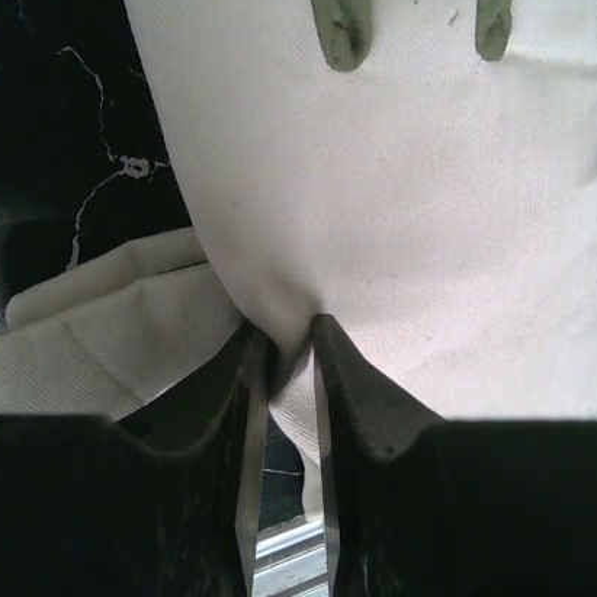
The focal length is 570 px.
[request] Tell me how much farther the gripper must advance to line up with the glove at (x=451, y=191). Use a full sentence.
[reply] Along the tool axis, the glove at (x=451, y=191) sits beyond the tool tip by 3.3 cm.
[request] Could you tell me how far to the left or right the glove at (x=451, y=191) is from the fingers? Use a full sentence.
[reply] Measured sideways from the fingers, the position of the glove at (x=451, y=191) is 4.4 cm to the right.
